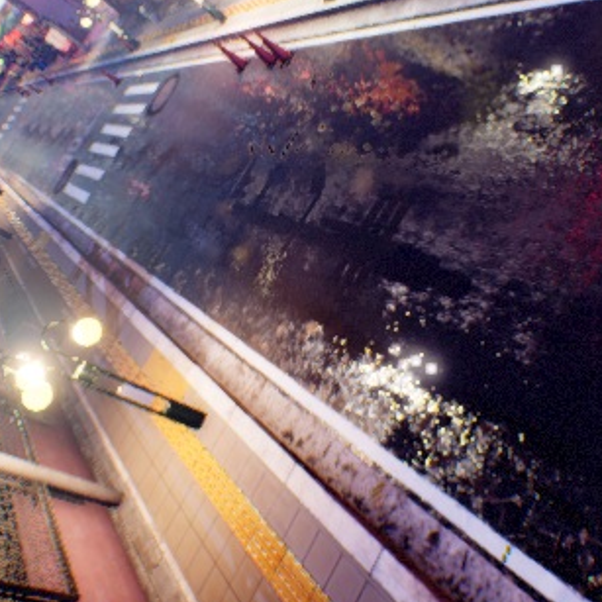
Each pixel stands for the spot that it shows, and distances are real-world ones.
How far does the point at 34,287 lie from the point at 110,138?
209 inches

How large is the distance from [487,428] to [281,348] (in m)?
3.05

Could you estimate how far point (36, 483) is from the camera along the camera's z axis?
757 cm

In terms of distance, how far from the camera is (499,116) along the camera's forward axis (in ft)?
21.5

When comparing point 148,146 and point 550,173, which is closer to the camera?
point 550,173

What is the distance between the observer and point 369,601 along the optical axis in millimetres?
5102

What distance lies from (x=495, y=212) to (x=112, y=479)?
6.11 m

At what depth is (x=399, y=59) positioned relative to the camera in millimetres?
8520

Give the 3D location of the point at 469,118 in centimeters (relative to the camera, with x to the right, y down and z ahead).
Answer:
(189, -209, 689)

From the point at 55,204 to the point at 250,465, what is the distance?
15858mm

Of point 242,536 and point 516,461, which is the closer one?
point 516,461

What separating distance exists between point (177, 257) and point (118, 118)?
33.4 ft

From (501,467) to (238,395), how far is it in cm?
370

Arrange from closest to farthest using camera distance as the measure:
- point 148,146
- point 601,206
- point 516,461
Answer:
point 516,461
point 601,206
point 148,146

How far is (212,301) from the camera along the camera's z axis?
9.43 metres

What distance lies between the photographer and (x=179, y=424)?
820cm

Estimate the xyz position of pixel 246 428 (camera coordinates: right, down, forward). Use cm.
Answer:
(-62, 135, 714)

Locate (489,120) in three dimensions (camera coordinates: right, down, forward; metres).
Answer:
(2.04, -1.99, 6.64)

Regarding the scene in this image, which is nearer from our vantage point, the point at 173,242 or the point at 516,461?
the point at 516,461

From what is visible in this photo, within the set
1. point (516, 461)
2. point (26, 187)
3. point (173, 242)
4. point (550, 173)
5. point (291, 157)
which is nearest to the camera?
point (516, 461)

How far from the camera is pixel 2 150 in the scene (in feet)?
123

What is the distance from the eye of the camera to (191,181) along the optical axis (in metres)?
12.2

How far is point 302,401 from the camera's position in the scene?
6973mm
